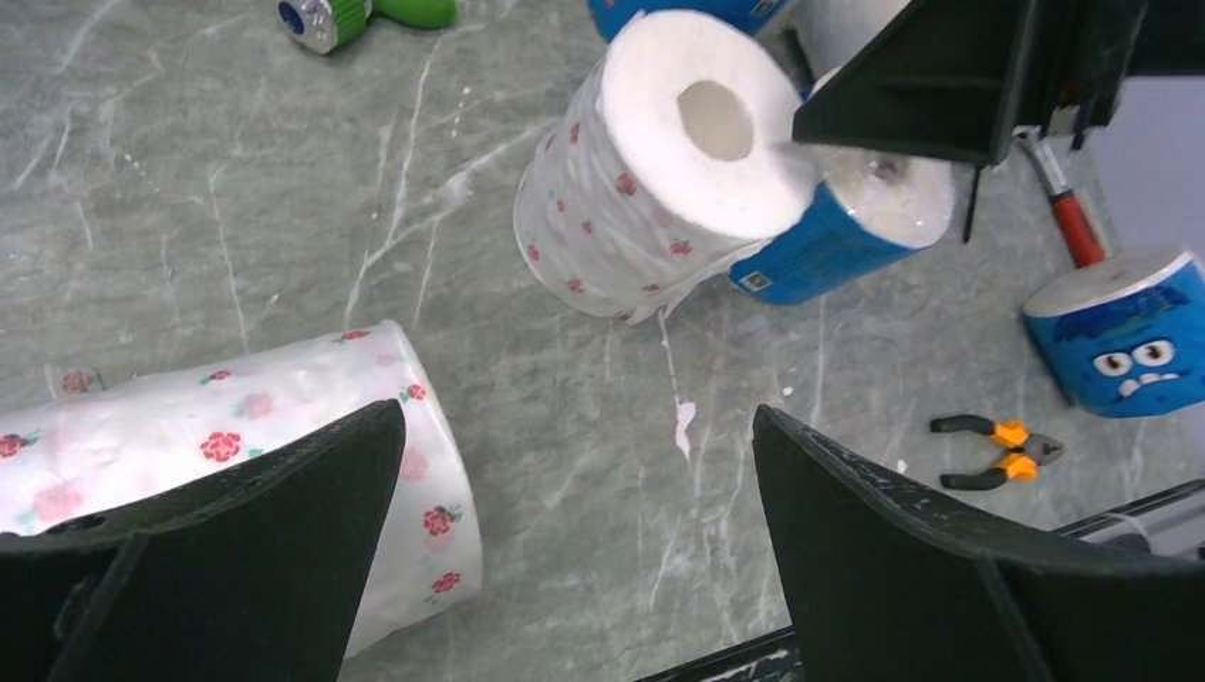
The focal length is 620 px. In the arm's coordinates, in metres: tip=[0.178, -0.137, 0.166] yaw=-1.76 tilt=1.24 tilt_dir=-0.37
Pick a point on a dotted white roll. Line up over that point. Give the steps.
Dotted white roll: at (667, 181)
Spot straight below the gripper: (429, 474)
Gap right in the picture ≈ 0.055 m
Gap up in the picture ≈ 0.105 m
Picture right, in the arm's axes = (cos(yaw), sin(yaw)) = (cos(-1.76), sin(-1.76)) = (-0.188, -0.982)
Picture up, in the arm's axes = (-sin(yaw), cos(yaw)) = (0.982, -0.188)
Move = gap right × picture right + gap up × picture up = 0.055 × (-0.188, -0.982) + 0.105 × (0.982, -0.188) = (0.093, -0.074) m
Goal = tip + move = (0.178, -0.137) + (0.093, -0.074) = (0.271, -0.211) m
Distance to move = √(0.093² + (-0.074)²) = 0.119 m
Already lined up (within 0.02 m)? 0.119 ≥ 0.02, so no
